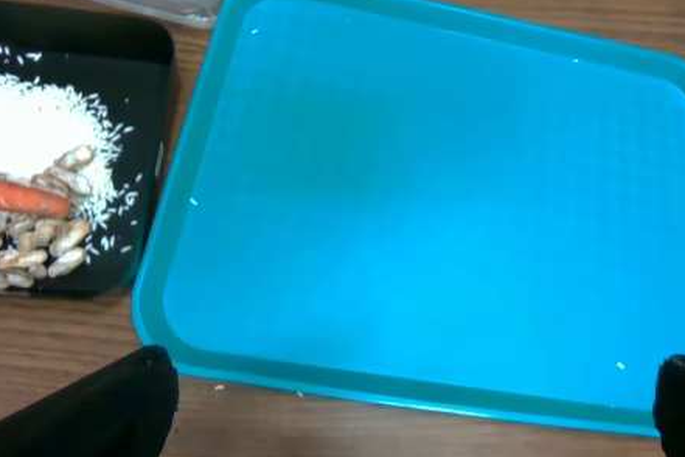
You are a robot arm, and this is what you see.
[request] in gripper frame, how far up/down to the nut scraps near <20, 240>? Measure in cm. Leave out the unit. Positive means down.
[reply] 8.8
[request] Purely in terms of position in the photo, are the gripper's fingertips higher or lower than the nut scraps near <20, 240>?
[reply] lower
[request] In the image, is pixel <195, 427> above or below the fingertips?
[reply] below
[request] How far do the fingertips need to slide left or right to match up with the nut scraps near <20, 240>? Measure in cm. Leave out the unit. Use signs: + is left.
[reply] 24.6
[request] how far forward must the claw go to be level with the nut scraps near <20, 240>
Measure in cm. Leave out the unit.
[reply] 19.4
